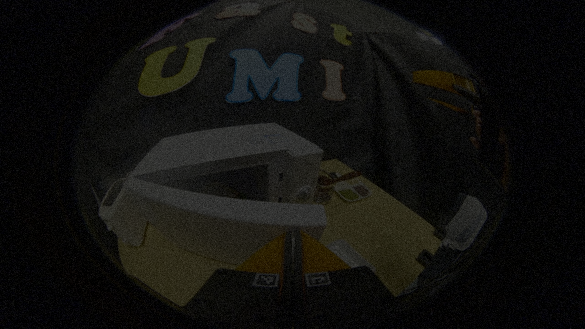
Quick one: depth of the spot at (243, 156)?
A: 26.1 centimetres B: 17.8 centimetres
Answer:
A
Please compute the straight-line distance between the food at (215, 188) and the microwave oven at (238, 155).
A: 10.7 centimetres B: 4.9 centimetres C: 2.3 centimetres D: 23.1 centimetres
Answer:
D
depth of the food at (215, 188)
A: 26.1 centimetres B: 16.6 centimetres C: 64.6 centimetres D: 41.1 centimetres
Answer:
D
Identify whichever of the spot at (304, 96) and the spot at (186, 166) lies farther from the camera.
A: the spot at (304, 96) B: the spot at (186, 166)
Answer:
A
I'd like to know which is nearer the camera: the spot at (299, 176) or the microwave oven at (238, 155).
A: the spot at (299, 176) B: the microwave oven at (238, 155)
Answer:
B
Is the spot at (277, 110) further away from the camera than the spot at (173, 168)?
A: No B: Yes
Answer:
B
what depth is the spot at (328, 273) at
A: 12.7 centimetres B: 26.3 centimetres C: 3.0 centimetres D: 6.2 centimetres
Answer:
D
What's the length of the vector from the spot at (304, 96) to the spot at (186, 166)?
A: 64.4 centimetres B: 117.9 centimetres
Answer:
A
